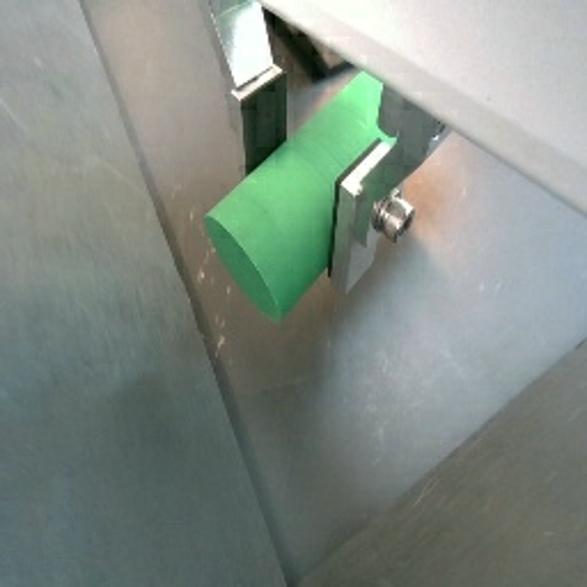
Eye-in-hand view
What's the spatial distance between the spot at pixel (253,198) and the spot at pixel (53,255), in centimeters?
My estimate is 8.7 centimeters.

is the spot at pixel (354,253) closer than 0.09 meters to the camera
nope

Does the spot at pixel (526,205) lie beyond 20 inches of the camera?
nope

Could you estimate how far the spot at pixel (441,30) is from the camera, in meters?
It's about 0.063 meters away.

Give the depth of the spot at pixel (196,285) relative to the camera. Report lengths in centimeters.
Roughly 20.0 centimeters.

